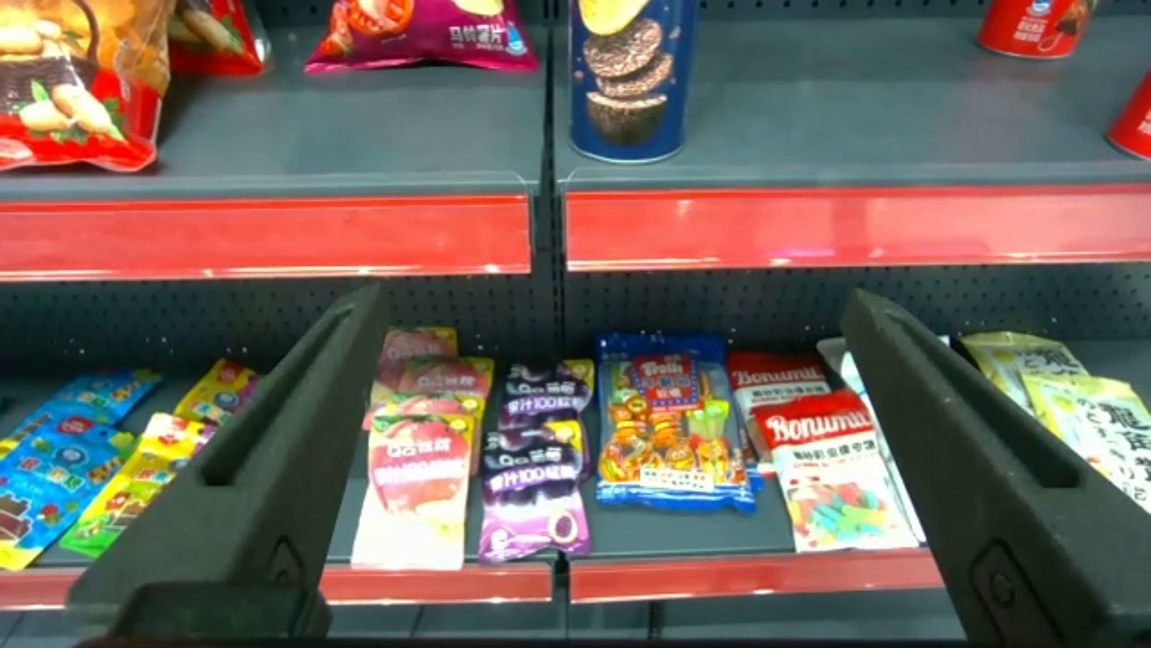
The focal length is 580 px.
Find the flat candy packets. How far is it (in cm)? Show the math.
Pixel: (668, 423)
Opposite edges: (601, 423), (736, 423)
Span in pixels = 736 - 601 = 135 px
Physical span: about 15.4 cm
Depth = focal length * physical span / span in pixels = 580 * 15.4 / 135 = 66.2 cm
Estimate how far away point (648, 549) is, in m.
0.580
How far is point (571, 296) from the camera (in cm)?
72.2
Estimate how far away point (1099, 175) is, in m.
0.291
